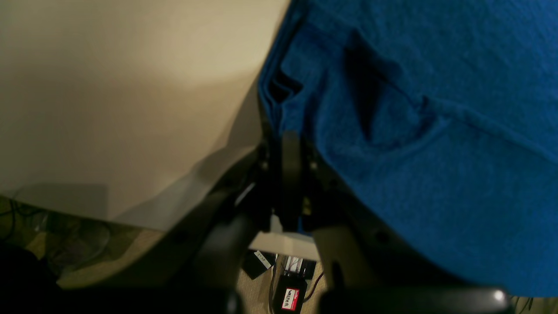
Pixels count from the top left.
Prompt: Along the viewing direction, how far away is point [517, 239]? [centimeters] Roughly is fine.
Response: Roughly 19 centimeters.

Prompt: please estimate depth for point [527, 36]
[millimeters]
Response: Roughly 182 millimeters.

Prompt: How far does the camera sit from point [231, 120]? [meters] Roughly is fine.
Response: Roughly 0.13 meters.

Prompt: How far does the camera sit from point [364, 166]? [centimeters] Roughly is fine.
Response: Roughly 15 centimeters.

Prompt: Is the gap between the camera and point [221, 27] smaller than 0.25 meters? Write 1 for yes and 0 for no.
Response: 1

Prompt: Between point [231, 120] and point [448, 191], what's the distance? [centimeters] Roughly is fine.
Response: Roughly 16 centimeters.

